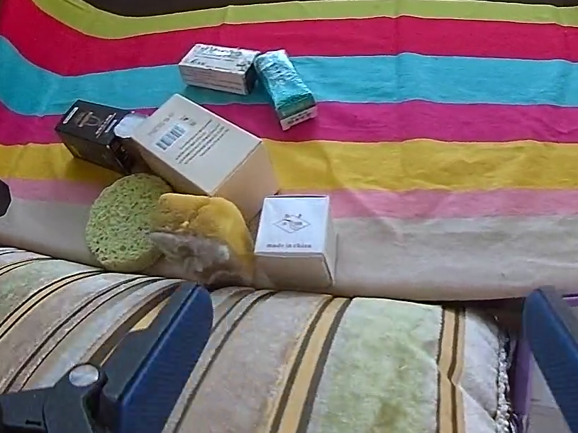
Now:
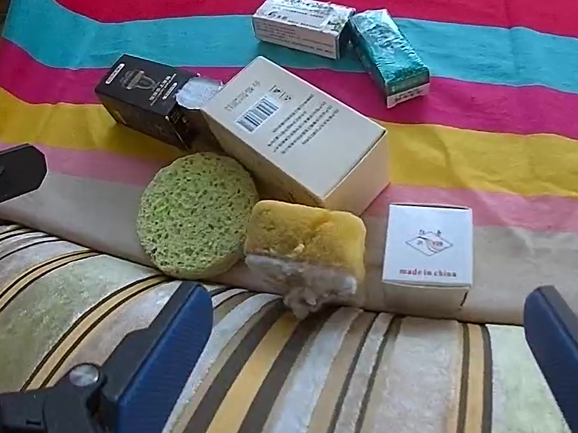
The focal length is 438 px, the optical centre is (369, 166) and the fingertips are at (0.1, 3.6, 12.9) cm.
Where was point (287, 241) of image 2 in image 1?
[177, 220]
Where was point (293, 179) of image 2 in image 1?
[192, 182]
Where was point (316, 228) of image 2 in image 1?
[198, 210]
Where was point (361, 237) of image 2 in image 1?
[234, 217]
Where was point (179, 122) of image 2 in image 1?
[119, 151]
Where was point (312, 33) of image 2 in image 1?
[225, 75]
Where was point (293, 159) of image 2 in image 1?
[193, 167]
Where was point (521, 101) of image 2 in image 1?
[399, 114]
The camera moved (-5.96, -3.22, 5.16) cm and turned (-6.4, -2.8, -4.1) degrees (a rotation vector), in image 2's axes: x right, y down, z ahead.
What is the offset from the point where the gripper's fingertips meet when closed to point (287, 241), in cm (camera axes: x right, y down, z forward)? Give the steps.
Match in image 1: (177, 220)
Lens distortion: too large to triangulate
Depth by eye: about 17.1 cm
Right of the camera = (x - centre x) * depth / focal length = (287 - 369) * 17.1 / 438 = -3.2 cm
Down from the camera = (y - centre y) * depth / focal length = (241 - 166) * 17.1 / 438 = 2.9 cm
From the fingertips = (right, down, depth) - fingertips = (-3.2, 2.9, 17.1) - (0.1, 3.6, 12.9) = (-3.3, -0.7, 4.2) cm
Is that point where the fingertips would close? no
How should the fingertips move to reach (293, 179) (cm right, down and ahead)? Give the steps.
Match in image 1: (192, 182)
Lens distortion: too large to triangulate
Depth by eye: about 20.4 cm
Right of the camera = (x - centre x) * depth / focal length = (293 - 369) * 20.4 / 438 = -3.5 cm
Down from the camera = (y - centre y) * depth / focal length = (179 - 166) * 20.4 / 438 = 0.6 cm
From the fingertips = (right, down, depth) - fingertips = (-3.5, 0.6, 20.4) - (0.1, 3.6, 12.9) = (-3.6, -3.0, 7.5) cm
Is that point where the fingertips would close? no
